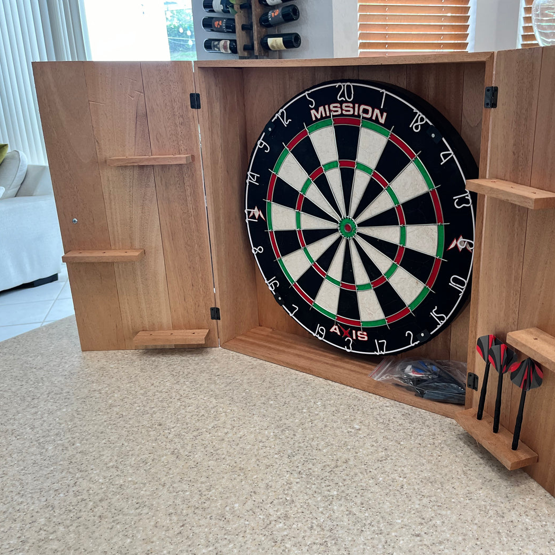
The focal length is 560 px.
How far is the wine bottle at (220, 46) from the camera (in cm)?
322.9
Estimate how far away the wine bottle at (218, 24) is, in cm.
317.6
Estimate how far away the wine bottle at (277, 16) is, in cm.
296.9
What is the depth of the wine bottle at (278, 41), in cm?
301.6
